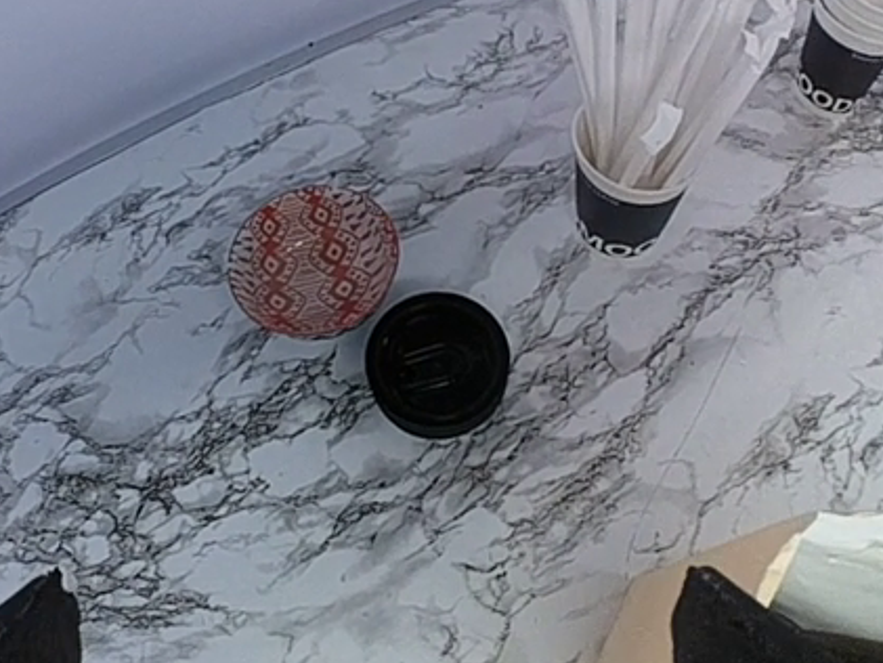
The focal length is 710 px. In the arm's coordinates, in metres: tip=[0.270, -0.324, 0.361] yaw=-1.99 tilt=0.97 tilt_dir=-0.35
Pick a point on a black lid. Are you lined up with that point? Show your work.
Black lid: pixel (435, 355)
Going straight down, the gripper lands at: (442, 630)
Offset right in the picture ≈ 0.005 m
Offset up in the picture ≈ 0.173 m
Picture right, in the arm's axes = (cos(yaw), sin(yaw)) = (cos(-1.99), sin(-1.99)) = (-0.407, -0.913)
Picture up, in the arm's axes = (-sin(yaw), cos(yaw)) = (0.913, -0.407)
Move = offset right × picture right + offset up × picture up = 0.005 × (-0.407, -0.913) + 0.173 × (0.913, -0.407) = (0.156, -0.075) m
Target = tip + move = (0.270, -0.324) + (0.156, -0.075) = (0.426, -0.399) m
Distance to move = √(0.156² + (-0.075)²) = 0.173 m
Lined up (within 0.02 m)? 0.173 ≥ 0.02, so no
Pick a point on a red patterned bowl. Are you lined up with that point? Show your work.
Red patterned bowl: pixel (315, 257)
Going straight down, the gripper lands at: (442, 630)
Offset right in the picture ≈ -0.079 m
Offset up in the picture ≈ 0.266 m
Picture right, in the arm's axes = (cos(yaw), sin(yaw)) = (cos(-1.99), sin(-1.99)) = (-0.407, -0.913)
Picture up, in the arm's axes = (-sin(yaw), cos(yaw)) = (0.913, -0.407)
Move = offset right × picture right + offset up × picture up = -0.079 × (-0.407, -0.913) + 0.266 × (0.913, -0.407) = (0.275, -0.036) m
Target = tip + move = (0.270, -0.324) + (0.275, -0.036) = (0.545, -0.360) m
Distance to move = √(0.275² + (-0.036)²) = 0.277 m
Lined up (within 0.02 m)? 0.277 ≥ 0.02, so no
